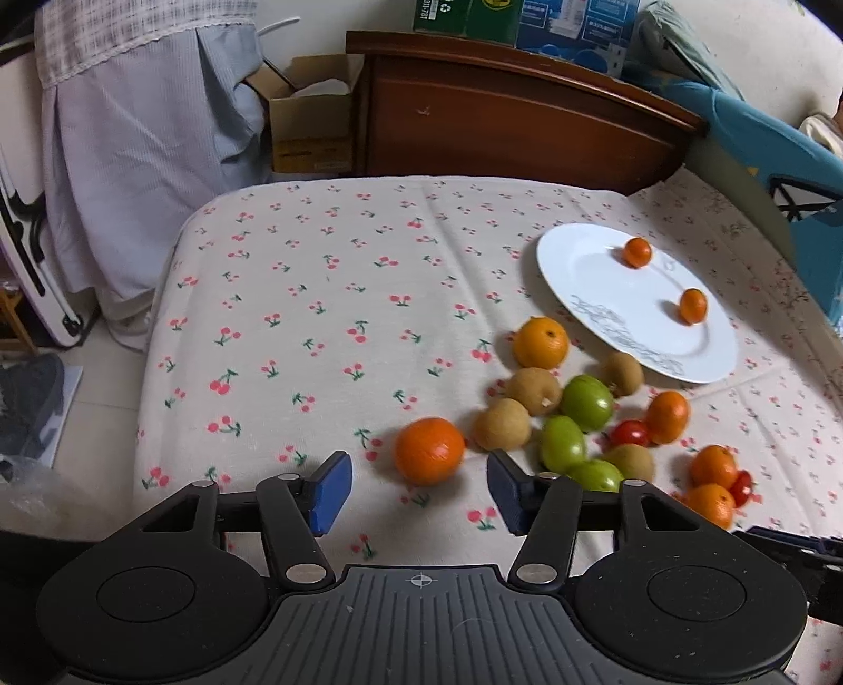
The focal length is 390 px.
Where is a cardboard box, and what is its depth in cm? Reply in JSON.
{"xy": [311, 129], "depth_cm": 49.6}
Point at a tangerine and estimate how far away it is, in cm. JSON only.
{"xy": [540, 345], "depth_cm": 22.2}
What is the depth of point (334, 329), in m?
0.239
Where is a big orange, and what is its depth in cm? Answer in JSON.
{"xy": [428, 446], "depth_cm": 16.8}
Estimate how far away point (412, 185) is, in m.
0.381
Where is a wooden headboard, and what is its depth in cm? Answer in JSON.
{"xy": [443, 105], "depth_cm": 38.7}
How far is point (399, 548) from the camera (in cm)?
15.9
